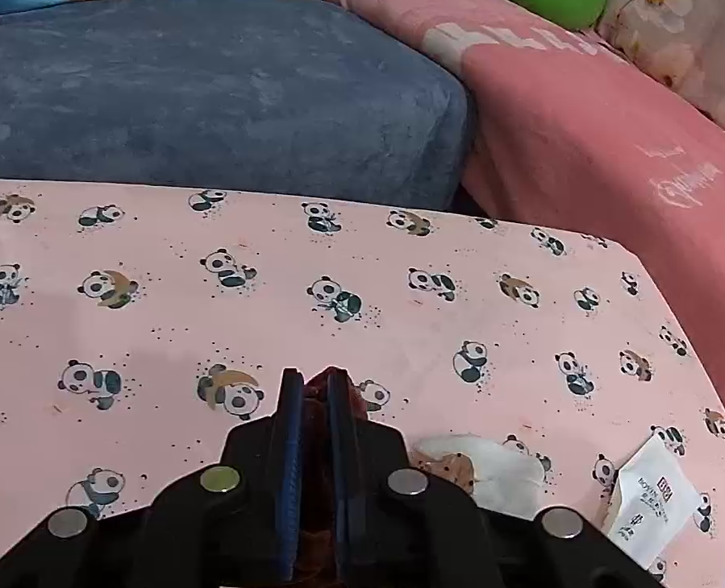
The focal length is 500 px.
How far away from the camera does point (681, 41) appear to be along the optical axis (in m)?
0.87

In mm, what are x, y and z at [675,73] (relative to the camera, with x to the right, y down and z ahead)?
(770, -507, 936)

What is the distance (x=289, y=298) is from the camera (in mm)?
301

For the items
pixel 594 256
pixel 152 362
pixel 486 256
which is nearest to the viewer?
pixel 152 362

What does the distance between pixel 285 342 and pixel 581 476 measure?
7.79 inches

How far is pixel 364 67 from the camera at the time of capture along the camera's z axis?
24.09 inches

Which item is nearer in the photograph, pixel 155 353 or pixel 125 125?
pixel 155 353

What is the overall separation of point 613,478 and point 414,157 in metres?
0.50

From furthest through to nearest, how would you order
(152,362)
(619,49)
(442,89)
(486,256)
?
(619,49) > (442,89) > (486,256) > (152,362)

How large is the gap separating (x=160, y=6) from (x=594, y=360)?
0.72 m

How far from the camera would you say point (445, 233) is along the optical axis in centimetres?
39.0

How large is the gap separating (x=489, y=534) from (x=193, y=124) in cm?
44.0

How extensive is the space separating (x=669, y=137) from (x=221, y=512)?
81.4cm

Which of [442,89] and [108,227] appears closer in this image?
[108,227]

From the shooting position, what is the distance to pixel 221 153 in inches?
17.42

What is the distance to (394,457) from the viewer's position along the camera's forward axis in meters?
0.09

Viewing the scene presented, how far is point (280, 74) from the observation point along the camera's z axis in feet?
1.77

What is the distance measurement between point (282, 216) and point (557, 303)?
221 millimetres

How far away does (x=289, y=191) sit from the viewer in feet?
1.72

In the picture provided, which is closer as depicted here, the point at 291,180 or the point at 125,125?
the point at 125,125

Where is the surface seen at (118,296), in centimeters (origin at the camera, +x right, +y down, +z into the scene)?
(-14.4, 0.3, 26.9)

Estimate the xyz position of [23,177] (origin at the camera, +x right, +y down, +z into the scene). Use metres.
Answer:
(-0.273, -0.091, 0.326)

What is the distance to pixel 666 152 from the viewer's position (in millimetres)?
578
